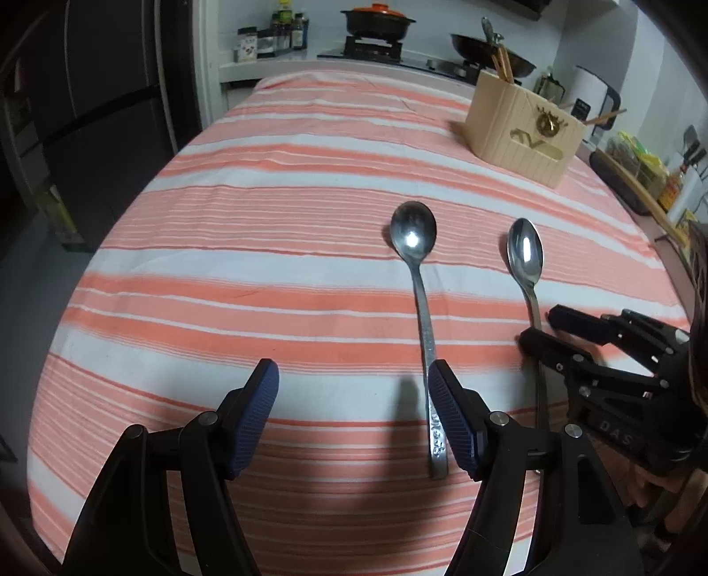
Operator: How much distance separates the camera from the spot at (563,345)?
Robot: About 11.6 cm
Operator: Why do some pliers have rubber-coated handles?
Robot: The coating makes them more comfortable and less slippery to hold.
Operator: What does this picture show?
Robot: It shows black grippers over a striped tablecloth with two metal spoons on it, in a kitchen.
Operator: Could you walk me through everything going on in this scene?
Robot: Two long-handled metal spoons lie on a table covered with a coral and white striped cloth, with a wooden utensil holder toward the back. Black gripper jaws reach in from the bottom, and another black gripper is at the right near one of the spoons. Behind the table is a kitchen with a stove, pans and some jars.
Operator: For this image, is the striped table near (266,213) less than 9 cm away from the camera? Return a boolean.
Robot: False
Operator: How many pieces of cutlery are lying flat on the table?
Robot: Two pieces
